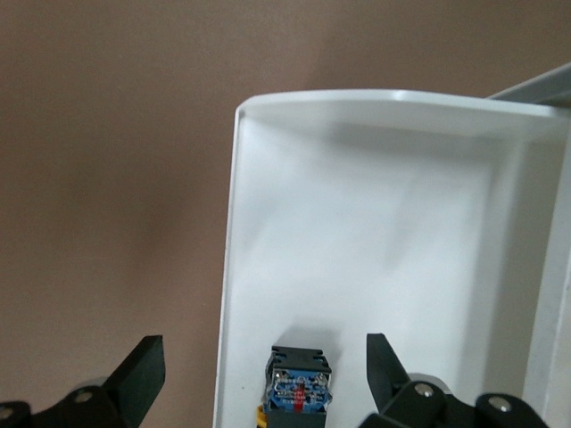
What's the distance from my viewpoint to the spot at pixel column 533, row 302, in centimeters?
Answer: 20.2 cm
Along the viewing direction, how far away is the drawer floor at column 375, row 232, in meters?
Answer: 0.211 m
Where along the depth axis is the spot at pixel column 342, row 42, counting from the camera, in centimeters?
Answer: 34.4 cm
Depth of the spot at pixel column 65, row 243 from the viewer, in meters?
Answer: 0.340 m
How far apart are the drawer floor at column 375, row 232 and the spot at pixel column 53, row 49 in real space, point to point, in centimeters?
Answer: 33.8 cm
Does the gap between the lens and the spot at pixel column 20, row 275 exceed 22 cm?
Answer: Yes
